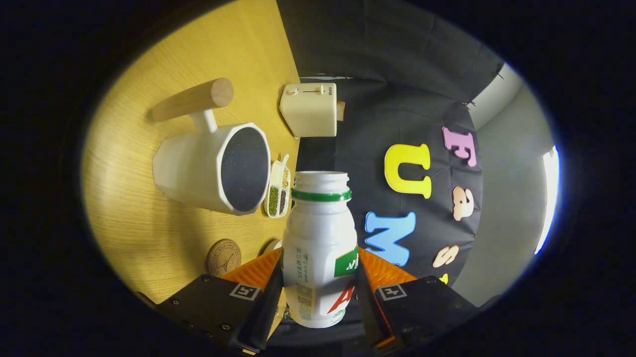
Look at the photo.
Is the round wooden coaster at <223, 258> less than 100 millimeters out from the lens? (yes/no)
No.
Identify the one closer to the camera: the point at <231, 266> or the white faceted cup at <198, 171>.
The white faceted cup at <198, 171>.
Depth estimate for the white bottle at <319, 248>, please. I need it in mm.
Approximately 92 millimeters.
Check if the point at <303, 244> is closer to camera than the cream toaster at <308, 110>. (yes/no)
Yes.
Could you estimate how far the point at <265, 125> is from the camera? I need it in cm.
Approximately 35 centimeters.
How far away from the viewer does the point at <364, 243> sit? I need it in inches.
Approximately 29 inches.
